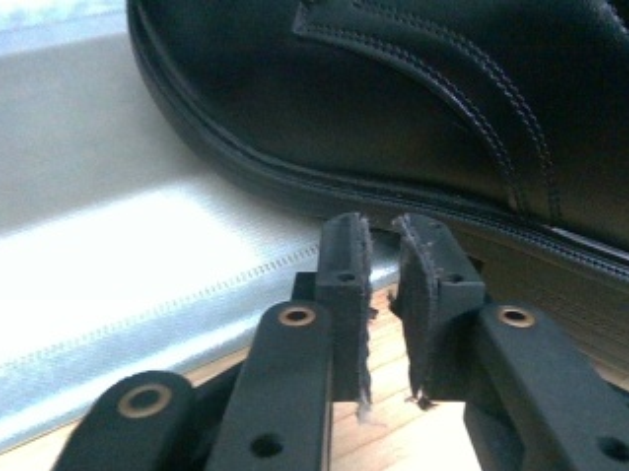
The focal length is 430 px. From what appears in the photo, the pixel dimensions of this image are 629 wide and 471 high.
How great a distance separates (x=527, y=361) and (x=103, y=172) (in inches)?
7.41

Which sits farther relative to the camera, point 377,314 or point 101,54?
point 101,54

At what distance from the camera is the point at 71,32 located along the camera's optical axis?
0.866ft

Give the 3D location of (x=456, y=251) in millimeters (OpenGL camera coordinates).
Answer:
(29, -3, -86)

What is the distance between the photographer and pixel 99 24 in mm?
269

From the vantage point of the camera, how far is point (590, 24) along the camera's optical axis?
0.090 m

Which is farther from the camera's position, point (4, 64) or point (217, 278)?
point (4, 64)

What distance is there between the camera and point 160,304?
6.06 inches

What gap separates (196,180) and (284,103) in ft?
0.214

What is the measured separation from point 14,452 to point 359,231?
4.67 inches

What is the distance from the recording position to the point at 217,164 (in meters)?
0.172

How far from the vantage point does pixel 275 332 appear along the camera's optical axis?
6.9 centimetres

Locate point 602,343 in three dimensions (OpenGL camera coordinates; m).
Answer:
(0.085, -0.032, -0.120)

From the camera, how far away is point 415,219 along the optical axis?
0.334 feet

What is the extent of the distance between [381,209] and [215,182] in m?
0.081

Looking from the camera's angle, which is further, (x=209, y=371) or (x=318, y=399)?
(x=209, y=371)

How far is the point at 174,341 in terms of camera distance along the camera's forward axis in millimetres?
145

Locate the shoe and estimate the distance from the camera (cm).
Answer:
(476, 109), 11.3 cm
